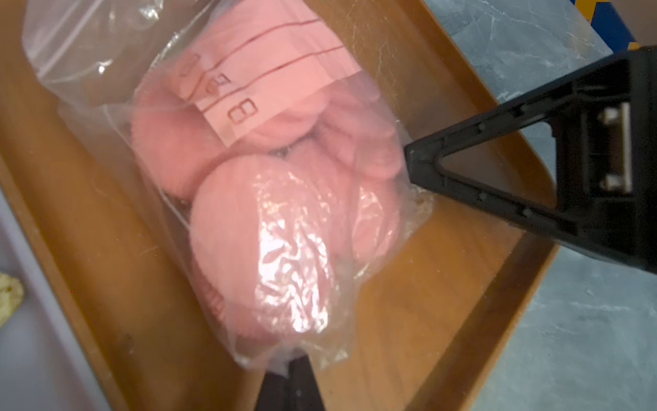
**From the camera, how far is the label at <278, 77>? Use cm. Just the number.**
9.0

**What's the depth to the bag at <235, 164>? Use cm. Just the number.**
8.5

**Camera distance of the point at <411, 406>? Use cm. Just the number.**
13.8

